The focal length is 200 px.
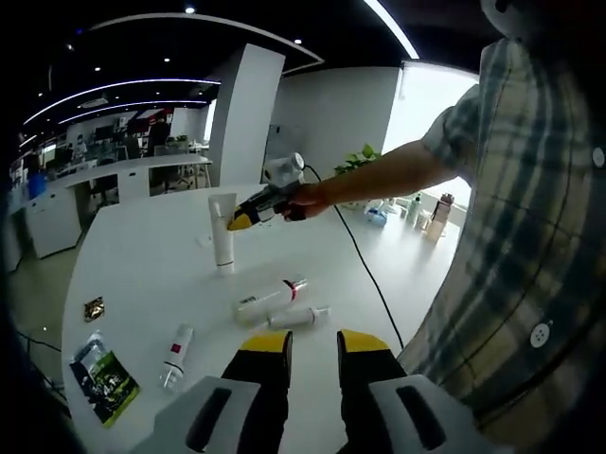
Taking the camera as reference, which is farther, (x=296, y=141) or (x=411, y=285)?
(x=296, y=141)

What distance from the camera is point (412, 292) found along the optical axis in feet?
1.614

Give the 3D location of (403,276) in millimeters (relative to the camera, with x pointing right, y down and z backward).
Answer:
(283, 114, -562)

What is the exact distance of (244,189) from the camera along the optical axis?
42.19 inches

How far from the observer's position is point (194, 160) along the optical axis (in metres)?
2.017

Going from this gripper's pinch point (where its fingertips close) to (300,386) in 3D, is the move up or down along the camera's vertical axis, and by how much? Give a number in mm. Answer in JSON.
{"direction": "down", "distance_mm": 163}

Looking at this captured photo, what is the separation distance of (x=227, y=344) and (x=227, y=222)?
0.227 metres

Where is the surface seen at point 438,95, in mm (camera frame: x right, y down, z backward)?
(1554, -1766, -1583)

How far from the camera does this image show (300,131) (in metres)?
2.965

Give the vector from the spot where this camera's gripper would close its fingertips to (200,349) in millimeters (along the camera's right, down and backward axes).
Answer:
(-173, 123, -121)

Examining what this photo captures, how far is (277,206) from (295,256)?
0.188m

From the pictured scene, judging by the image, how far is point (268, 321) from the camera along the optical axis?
1.100 feet

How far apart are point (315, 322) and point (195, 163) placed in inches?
90.17

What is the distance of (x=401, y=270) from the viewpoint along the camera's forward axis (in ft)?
1.929

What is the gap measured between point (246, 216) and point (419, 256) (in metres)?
0.664

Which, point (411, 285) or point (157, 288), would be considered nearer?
point (157, 288)

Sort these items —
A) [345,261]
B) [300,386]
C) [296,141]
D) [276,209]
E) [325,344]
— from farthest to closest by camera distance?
1. [296,141]
2. [345,261]
3. [276,209]
4. [325,344]
5. [300,386]

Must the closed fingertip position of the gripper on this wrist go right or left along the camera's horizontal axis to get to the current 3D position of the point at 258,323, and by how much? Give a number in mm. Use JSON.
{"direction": "left", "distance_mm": 93}

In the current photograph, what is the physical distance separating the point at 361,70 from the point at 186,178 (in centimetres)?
344.8

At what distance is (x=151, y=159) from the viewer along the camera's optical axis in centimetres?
190.7

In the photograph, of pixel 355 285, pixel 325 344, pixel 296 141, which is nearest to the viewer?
pixel 325 344

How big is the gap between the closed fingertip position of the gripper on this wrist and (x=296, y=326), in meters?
0.243

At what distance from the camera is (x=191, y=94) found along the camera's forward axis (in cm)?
370.7

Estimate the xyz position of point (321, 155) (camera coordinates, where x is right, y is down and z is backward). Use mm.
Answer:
(149, -1274, -2856)

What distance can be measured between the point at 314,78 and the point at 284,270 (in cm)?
347.9

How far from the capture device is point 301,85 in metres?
2.747

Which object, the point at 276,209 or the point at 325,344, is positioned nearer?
the point at 325,344
